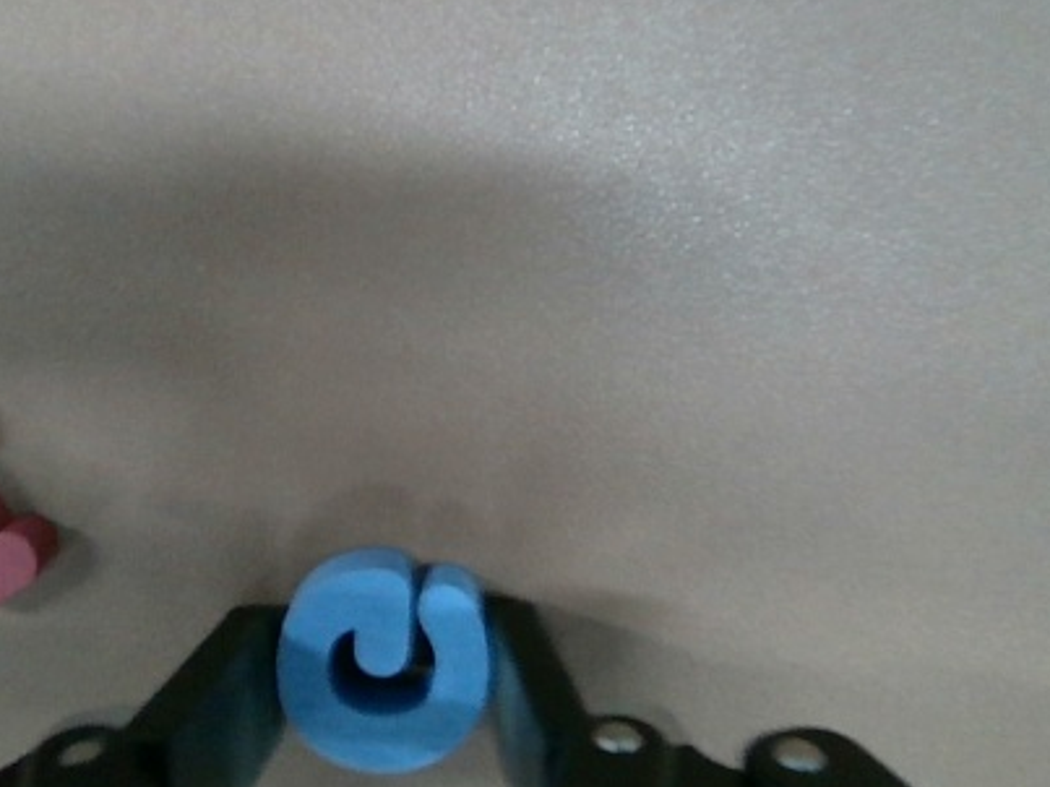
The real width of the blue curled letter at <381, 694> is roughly 2.9 cm.
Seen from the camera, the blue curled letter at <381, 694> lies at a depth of 13.9 cm.
